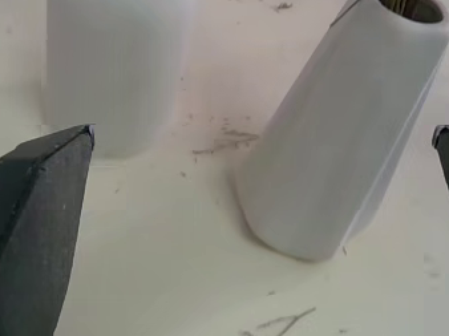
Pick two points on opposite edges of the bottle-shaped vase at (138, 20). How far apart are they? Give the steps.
Real size: about 7.0 cm
Edge pixels: (47, 17), (190, 23)
Size in pixels = sqrt((190 - 47)^2 + (23 - 17)^2) = 143 px
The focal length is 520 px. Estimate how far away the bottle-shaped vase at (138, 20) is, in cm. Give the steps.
Distance = focal length * real size / size in pixels = 520 * 7.0 / 143 = 25.5 cm
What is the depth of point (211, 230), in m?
0.281
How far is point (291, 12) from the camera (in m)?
0.464
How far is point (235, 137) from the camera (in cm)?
33.6
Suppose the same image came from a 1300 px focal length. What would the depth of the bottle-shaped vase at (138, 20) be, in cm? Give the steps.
Distance = focal length * real size / size in pixels = 1300 * 7.0 / 143 = 63.6 cm
